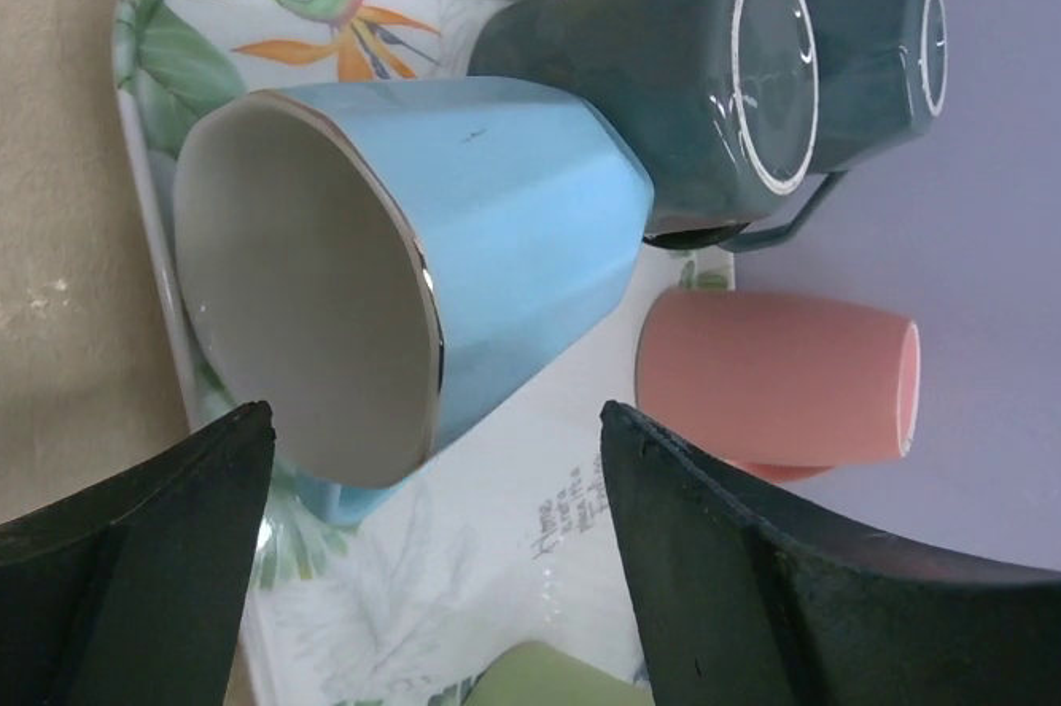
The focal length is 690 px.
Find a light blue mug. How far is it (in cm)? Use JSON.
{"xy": [411, 213], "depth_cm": 11.4}
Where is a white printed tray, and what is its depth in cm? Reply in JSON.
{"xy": [392, 601], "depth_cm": 22.2}
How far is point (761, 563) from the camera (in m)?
0.08
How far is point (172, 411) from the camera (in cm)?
17.3
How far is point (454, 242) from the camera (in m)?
0.12
